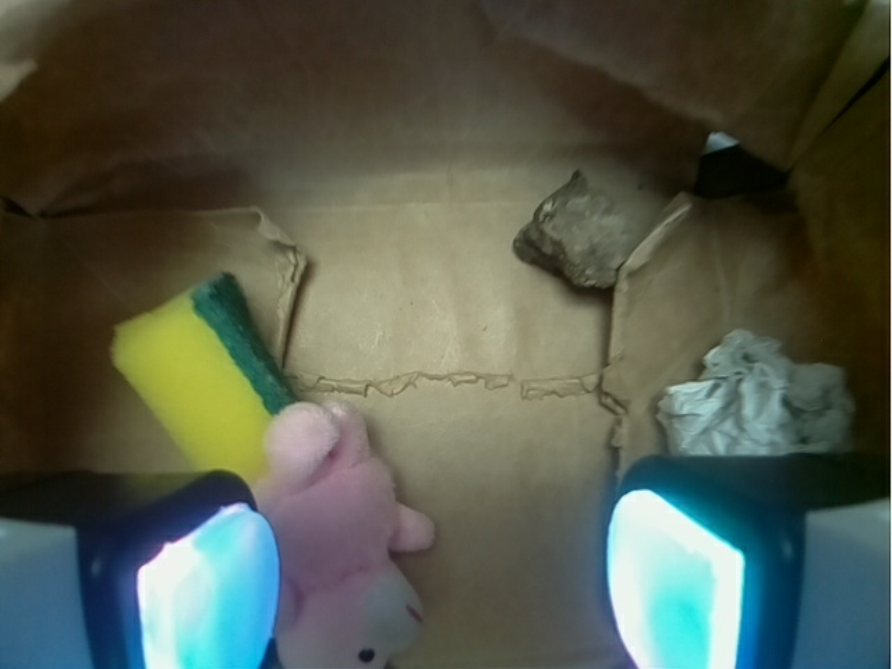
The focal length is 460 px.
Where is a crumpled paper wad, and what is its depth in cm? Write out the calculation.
Position in the image: (757, 397)
Edges: (662, 392), (849, 392)
Size in pixels = 849 - 662 = 187 px
Actual size: about 5.1 cm
Depth = focal length * actual size / size in pixels = 460 * 5.1 / 187 = 12.5 cm
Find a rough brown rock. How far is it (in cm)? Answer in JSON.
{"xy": [583, 229], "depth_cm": 13.4}
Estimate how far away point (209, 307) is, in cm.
11.1
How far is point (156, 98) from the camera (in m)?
0.12
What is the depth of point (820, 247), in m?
0.13
